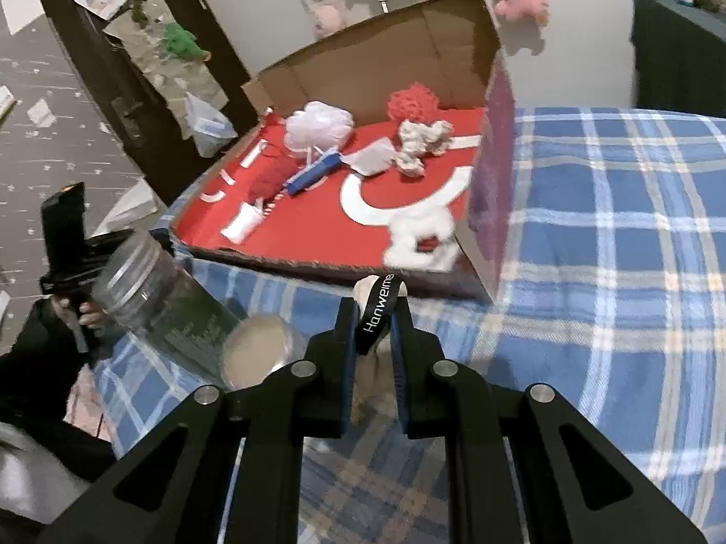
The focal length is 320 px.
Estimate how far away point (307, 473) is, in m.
0.138
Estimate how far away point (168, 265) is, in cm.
16.0
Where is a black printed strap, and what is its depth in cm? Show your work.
Pixel: (383, 296)
Edges: (361, 354), (393, 273)
Size in pixels = sqrt((393 - 361)**2 + (354 - 273)**2) = 87 px
Actual size ~ 3.4 cm
Depth = focal length * actual size / size in pixels = 320 * 3.4 / 87 = 12.5 cm
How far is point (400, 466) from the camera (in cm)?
12.5
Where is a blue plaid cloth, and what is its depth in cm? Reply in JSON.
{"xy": [618, 301], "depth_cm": 13.3}
